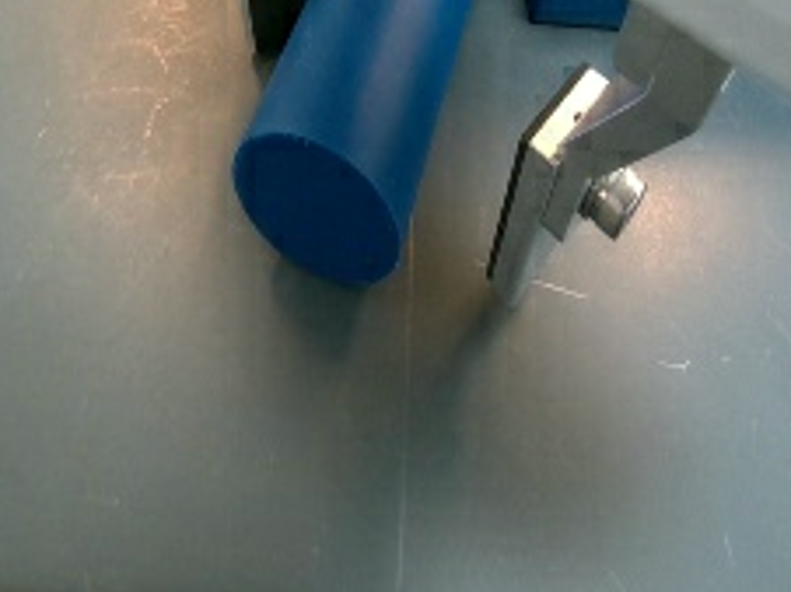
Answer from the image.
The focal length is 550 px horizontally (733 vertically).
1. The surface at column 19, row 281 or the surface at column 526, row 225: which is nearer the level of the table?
The surface at column 19, row 281
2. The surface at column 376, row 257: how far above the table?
0.017 m
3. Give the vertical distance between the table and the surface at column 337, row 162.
0.036 m
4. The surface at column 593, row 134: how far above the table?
0.046 m
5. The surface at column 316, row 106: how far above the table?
0.038 m
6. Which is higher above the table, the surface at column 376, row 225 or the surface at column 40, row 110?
The surface at column 376, row 225
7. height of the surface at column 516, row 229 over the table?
0.018 m
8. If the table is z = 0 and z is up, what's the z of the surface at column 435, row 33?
0.032 m
